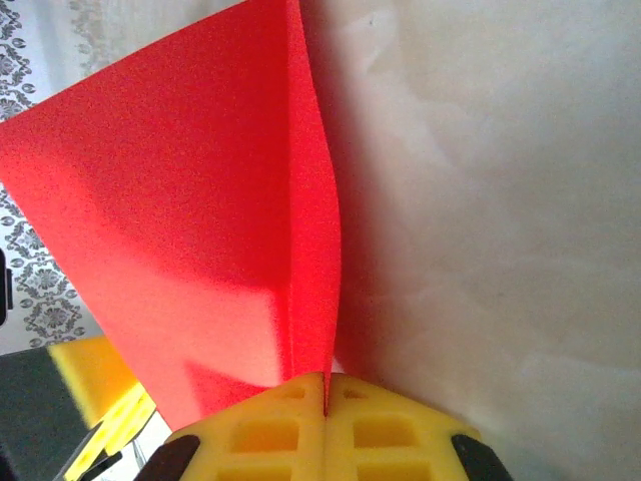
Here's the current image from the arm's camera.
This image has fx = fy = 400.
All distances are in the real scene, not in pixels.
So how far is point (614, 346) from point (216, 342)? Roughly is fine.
Around 97 millimeters.
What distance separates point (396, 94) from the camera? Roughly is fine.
Around 69 millimeters.
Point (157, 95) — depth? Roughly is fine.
Around 92 millimeters.
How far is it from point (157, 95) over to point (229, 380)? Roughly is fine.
Around 83 millimeters.
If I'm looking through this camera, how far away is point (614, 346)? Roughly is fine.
Around 48 millimeters.
